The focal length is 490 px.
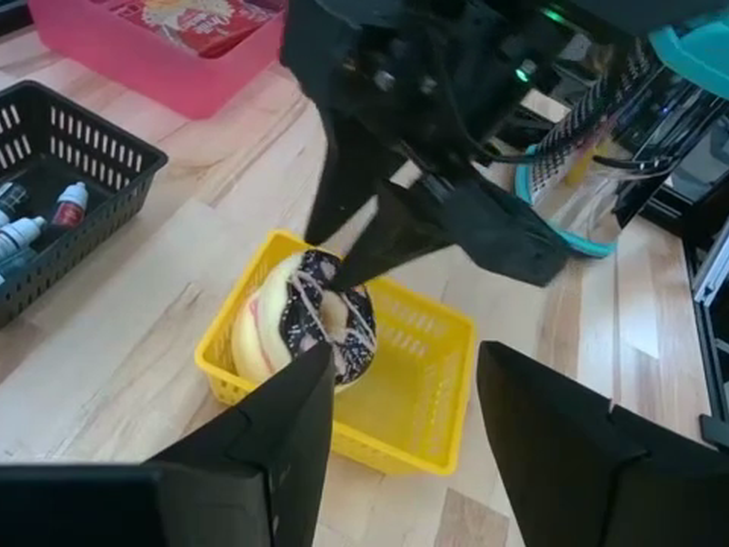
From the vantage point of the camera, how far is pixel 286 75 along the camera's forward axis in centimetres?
54.8

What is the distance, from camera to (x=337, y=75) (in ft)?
0.568

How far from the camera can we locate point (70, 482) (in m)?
0.034

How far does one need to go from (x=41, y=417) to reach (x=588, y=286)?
18.68 inches

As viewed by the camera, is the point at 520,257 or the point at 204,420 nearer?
the point at 520,257

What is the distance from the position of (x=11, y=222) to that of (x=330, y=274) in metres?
0.214

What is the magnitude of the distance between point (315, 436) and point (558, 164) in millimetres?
487

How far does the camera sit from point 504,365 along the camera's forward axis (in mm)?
92

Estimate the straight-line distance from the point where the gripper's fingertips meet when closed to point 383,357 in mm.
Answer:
257

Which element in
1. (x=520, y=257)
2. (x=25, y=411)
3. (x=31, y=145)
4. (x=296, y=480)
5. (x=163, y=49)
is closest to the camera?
(x=296, y=480)

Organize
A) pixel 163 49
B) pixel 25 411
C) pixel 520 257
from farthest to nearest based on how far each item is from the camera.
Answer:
pixel 163 49 → pixel 25 411 → pixel 520 257

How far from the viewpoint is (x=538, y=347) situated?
1.394 ft

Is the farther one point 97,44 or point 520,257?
point 97,44

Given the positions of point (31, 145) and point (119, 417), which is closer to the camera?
point (119, 417)

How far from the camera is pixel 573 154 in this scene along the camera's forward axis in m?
0.483

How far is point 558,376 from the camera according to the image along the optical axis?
86 mm

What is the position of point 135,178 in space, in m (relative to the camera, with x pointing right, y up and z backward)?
(-0.150, 0.062, -0.324)

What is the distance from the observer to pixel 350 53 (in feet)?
0.550

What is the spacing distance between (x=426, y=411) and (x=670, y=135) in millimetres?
325

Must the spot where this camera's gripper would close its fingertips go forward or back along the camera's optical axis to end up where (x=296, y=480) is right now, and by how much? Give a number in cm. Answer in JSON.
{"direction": "back", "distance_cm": 4.0}

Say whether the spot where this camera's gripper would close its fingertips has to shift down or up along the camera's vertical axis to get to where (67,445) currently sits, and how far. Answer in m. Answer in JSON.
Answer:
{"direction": "down", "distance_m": 0.073}

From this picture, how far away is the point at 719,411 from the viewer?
453 mm

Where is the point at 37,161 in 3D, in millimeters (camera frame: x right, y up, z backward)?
(-240, 82, -361)

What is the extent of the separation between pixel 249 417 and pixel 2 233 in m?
0.314

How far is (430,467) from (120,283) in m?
0.233

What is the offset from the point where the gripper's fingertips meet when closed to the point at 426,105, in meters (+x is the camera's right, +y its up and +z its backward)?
(0.014, 0.089, -0.093)

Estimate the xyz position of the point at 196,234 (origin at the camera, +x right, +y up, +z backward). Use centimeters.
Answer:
(-12.8, 2.9, -37.6)
